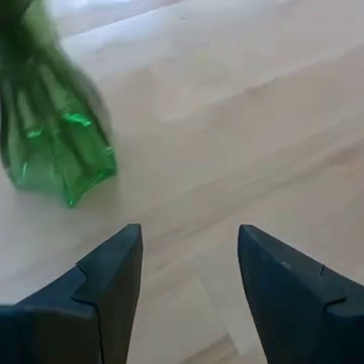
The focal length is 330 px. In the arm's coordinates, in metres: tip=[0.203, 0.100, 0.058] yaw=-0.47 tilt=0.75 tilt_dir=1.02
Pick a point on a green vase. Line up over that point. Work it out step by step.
Green vase: pixel (51, 132)
Where the gripper would land: (174, 271)
Gap right in the image ≈ -0.063 m
Gap up in the image ≈ 0.059 m
Image right, in the arm's axes = (cos(yaw), sin(yaw)) = (cos(-0.47), sin(-0.47)) = (0.892, -0.453)
Image up, in the arm's axes = (-sin(yaw), cos(yaw)) = (0.453, 0.892)
Move = gap right × image right + gap up × image up = -0.063 × (0.892, -0.453) + 0.059 × (0.453, 0.892) = (-0.029, 0.081) m
New position = tip + move = (0.203, 0.100) + (-0.029, 0.081) = (0.174, 0.181) m
Length of the move = √((-0.029)² + 0.081²) = 0.086 m
Already lined up (within 0.02 m)? 0.086 ≥ 0.02, so no
